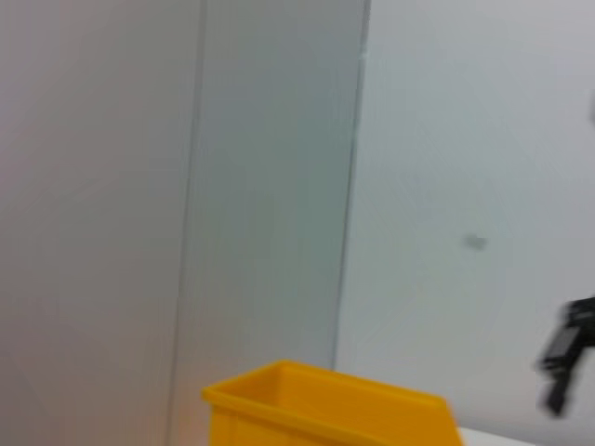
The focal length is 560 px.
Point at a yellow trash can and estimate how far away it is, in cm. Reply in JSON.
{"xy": [325, 404], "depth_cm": 58.4}
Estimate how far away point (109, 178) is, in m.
0.453
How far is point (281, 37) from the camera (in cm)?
66.6
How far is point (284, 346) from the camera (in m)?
0.749
